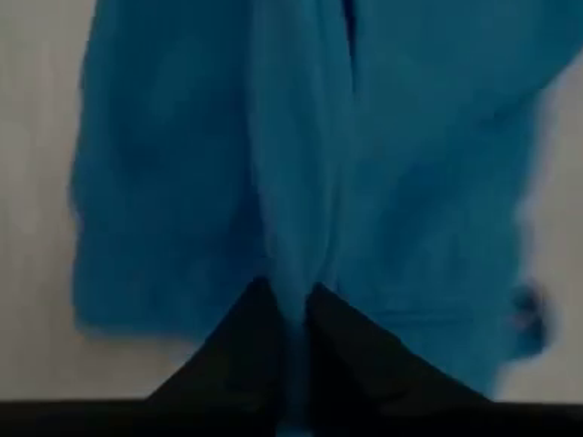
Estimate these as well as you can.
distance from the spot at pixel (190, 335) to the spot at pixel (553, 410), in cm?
15.2
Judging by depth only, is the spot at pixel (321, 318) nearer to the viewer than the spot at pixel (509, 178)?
Yes.
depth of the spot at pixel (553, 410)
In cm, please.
3.7
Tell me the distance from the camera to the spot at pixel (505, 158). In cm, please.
20.6
